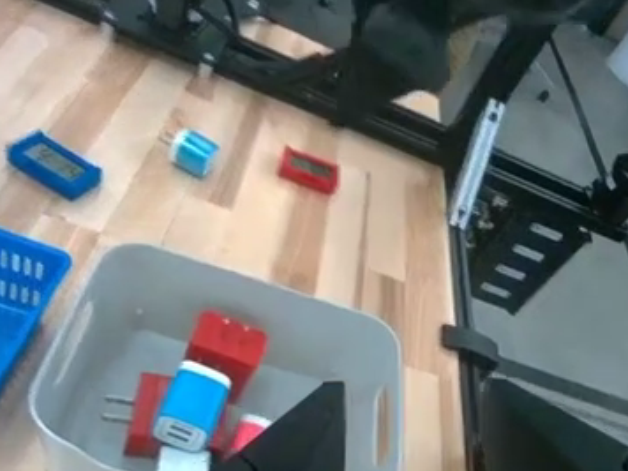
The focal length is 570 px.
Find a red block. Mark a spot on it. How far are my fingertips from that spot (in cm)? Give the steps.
Where the fingertips would meet: at (422, 406), depth ≈ 11.0 cm
Red block: at (226, 343), depth ≈ 36.1 cm
Ahead = object depth - fingertip depth = 36.1 - 11.0 = 25.1 cm
Right of the fingertips ≈ -10.0 cm
Down from the fingertips ≈ 0.4 cm
Distance = sqrt(ahead^2 + right^2 + down^2) = sqrt(25.1^2 + (-10.0)^2 + 0.4^2) = 27.0 cm
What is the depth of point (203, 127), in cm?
58.9
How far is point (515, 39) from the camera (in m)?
0.623
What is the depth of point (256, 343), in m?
0.369
